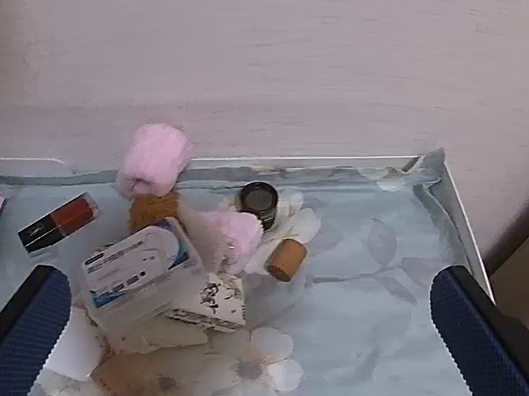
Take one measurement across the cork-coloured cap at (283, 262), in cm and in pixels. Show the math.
Physical size ≈ 3.8 cm
Opposite edges: (274, 277), (298, 242)
Apparent size = √((298 - 274)² + (277 - 242)²) = 42 px
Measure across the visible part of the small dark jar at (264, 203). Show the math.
Physical size ≈ 4.2 cm
Opposite edges: (242, 187), (277, 214)
Apparent size = √((277 - 242)² + (214 - 187)²) = 44 px
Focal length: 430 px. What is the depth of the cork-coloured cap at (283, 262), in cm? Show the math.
Distance from the camera = focal length · physical size / apparent size = 430 · 3.8 / 42 = 38.9 cm
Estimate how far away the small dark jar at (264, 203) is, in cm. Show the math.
Distance from the camera = focal length · physical size / apparent size = 430 · 4.2 / 44 = 41.0 cm
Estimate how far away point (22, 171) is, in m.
0.396
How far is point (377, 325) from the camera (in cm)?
33.5
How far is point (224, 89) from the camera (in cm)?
35.6
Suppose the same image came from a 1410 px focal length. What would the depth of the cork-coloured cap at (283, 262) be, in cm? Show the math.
Distance from the camera = focal length · physical size / apparent size = 1410 · 3.8 / 42 = 127.6 cm
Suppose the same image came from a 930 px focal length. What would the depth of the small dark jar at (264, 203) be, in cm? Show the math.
Distance from the camera = focal length · physical size / apparent size = 930 · 4.2 / 44 = 88.8 cm
